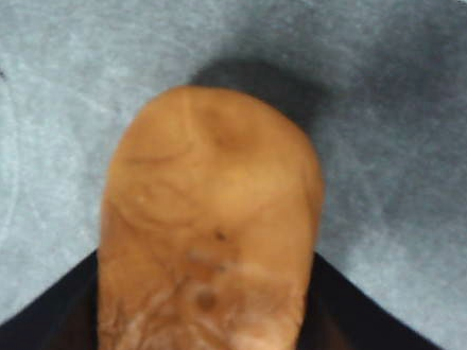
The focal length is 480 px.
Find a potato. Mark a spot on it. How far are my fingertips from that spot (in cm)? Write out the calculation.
Where the fingertips would meet: pixel (198, 257), depth ≈ 12.3 cm
Potato: pixel (207, 229), depth ≈ 8.9 cm
Forward = object depth - fingertip depth = 8.9 - 12.3 = -3.4 cm
Right of the fingertips ≈ 0.1 cm
Down from the fingertips ≈ -1.3 cm
Distance = √(forward² + right² + down²) = √((-3.4)² + 0.1² + (-1.3)²) = 3.6 cm
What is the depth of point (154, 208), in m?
0.09
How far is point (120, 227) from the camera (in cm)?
9.3
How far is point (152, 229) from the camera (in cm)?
9.1
